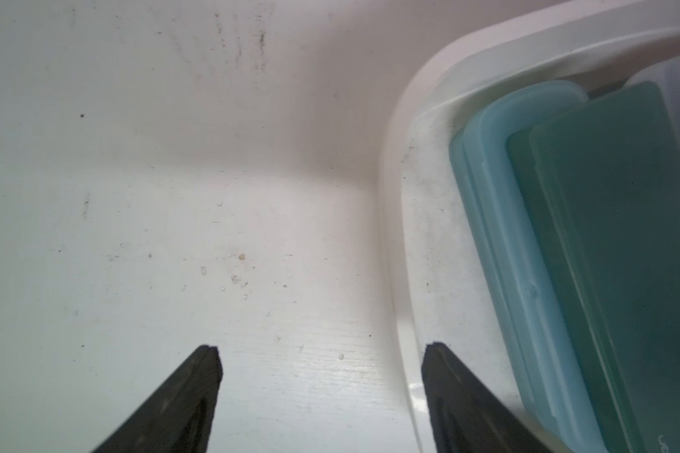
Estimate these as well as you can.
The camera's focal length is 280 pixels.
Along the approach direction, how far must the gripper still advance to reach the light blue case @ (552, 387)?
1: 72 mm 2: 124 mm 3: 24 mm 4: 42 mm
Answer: 4
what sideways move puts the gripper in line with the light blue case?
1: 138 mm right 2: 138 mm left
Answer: 1
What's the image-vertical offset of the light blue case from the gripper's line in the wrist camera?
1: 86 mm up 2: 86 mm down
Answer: 2
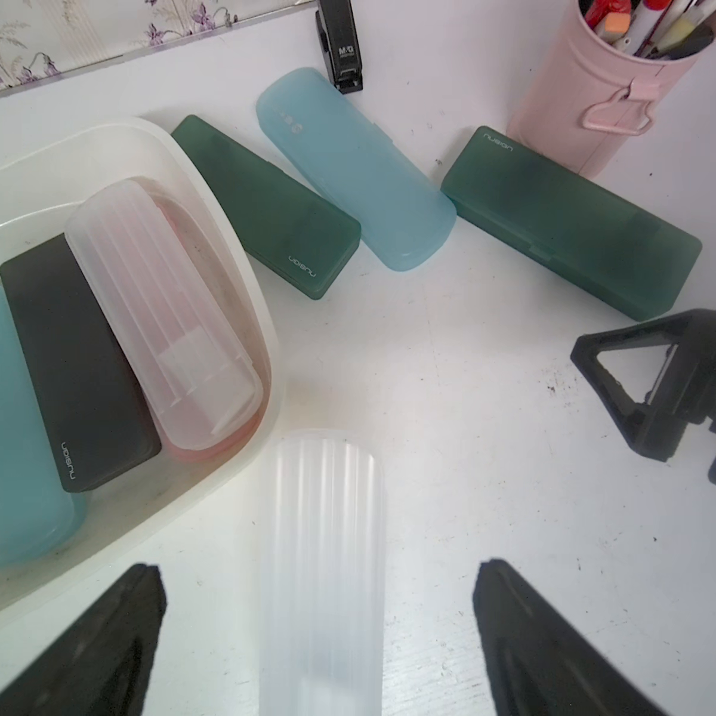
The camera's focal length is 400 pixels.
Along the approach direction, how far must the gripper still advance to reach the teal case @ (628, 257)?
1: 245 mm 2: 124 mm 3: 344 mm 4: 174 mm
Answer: 1
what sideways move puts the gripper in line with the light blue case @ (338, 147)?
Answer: 14 mm right
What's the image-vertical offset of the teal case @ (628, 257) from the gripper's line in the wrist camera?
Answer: 10 mm up
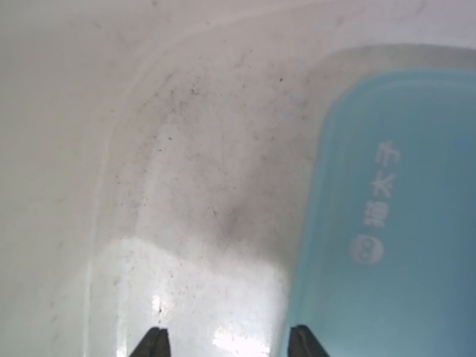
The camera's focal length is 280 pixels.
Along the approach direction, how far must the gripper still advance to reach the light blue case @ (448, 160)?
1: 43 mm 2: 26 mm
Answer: 2
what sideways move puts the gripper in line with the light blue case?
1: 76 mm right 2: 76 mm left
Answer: 1
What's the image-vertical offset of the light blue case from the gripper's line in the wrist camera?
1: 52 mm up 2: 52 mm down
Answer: 1
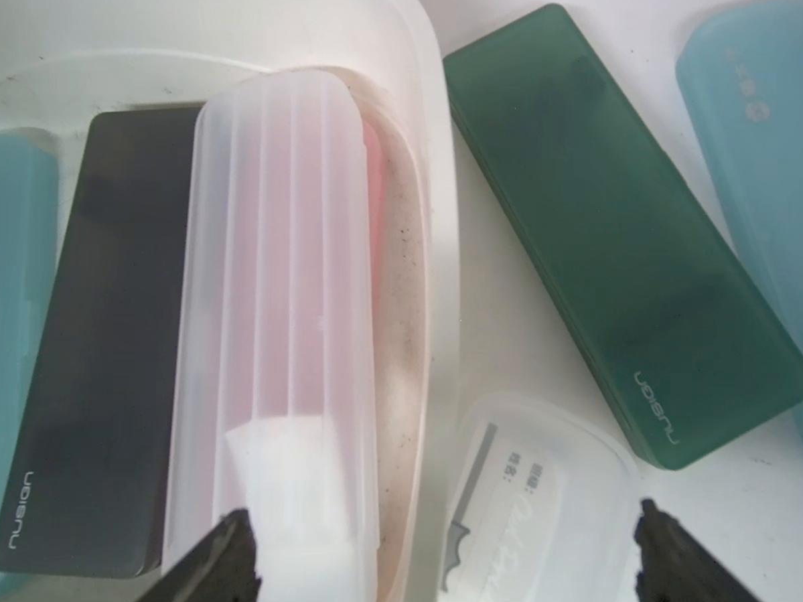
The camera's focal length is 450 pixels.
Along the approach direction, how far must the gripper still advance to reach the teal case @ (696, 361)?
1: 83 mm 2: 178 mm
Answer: 1
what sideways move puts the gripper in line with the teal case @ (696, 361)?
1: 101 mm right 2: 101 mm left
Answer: 1
